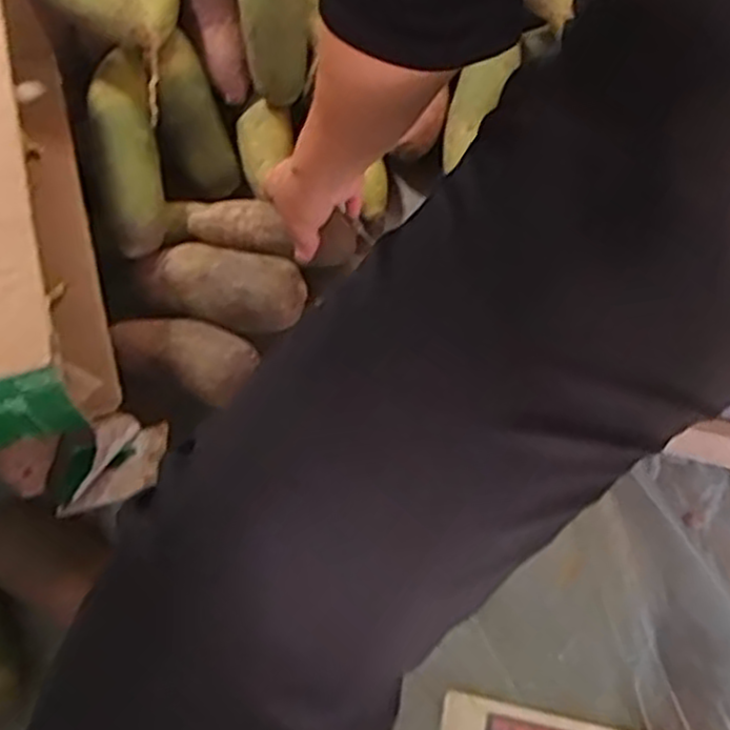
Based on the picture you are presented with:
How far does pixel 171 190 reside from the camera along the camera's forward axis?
723 mm

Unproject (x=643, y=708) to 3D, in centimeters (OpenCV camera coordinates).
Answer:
(19.7, 23.4, 58.0)

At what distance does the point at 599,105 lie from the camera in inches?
12.55

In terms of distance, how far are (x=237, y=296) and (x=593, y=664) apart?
39.0 cm

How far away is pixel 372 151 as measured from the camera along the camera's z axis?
52.7 centimetres

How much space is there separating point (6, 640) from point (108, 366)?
19.8 centimetres

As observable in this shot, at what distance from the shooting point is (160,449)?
61.7cm

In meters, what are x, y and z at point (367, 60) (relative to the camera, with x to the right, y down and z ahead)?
(0.002, -0.168, 0.412)

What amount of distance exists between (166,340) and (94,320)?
62mm

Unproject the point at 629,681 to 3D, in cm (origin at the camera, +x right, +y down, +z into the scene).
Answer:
(19.1, 21.9, 58.8)

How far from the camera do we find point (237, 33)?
72.1 centimetres

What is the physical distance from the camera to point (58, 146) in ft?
2.31

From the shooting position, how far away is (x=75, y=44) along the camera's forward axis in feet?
2.47

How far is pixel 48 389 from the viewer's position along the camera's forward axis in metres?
0.51

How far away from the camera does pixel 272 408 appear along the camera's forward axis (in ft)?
0.91

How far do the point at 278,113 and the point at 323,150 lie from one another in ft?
0.86
